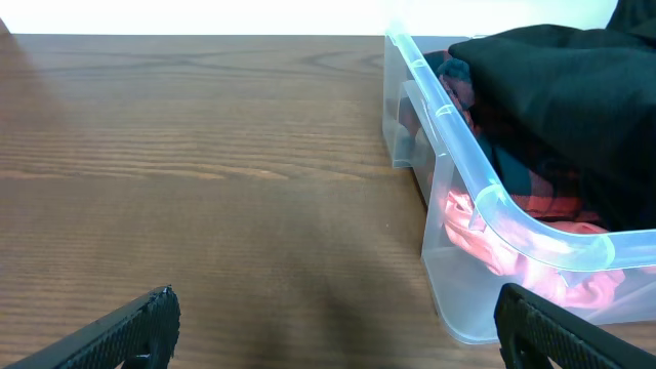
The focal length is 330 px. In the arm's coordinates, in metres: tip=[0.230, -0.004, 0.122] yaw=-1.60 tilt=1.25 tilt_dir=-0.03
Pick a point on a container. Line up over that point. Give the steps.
Container: at (579, 260)
Going straight down, the gripper lands: below the picture
Offset right in the picture ≈ 0.084 m
Offset up in the picture ≈ 0.018 m
Picture right, in the arm's axes = (cos(yaw), sin(yaw)) = (cos(-1.60), sin(-1.60)) = (-0.029, -1.000)
Picture up, in the arm's axes = (-sin(yaw), cos(yaw)) = (1.000, -0.029)
Move = offset right * picture right + offset up * picture up = 0.084 * (-0.029, -1.000) + 0.018 * (1.000, -0.029) = (0.016, -0.085) m
New position = tip + move = (0.230, -0.004) + (0.016, -0.085) = (0.246, -0.089) m
Length of the move = sqrt(0.016^2 + (-0.085)^2) = 0.086 m
Lined up before moving (within 0.02 m)? 0.086 >= 0.02, so no
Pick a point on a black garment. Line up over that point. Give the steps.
Black garment: at (568, 76)
Going straight down, the gripper lands: below the picture
Offset right in the picture ≈ 0.120 m
Offset up in the picture ≈ 0.115 m
Picture right, in the arm's axes = (cos(yaw), sin(yaw)) = (cos(-1.60), sin(-1.60)) = (-0.029, -1.000)
Picture up, in the arm's axes = (-sin(yaw), cos(yaw)) = (1.000, -0.029)
Move = offset right * picture right + offset up * picture up = 0.120 * (-0.029, -1.000) + 0.115 * (1.000, -0.029) = (0.112, -0.123) m
New position = tip + move = (0.230, -0.004) + (0.112, -0.123) = (0.342, -0.127) m
Length of the move = sqrt(0.112^2 + (-0.123)^2) = 0.166 m
Lined up before moving (within 0.02 m)? 0.166 >= 0.02, so no
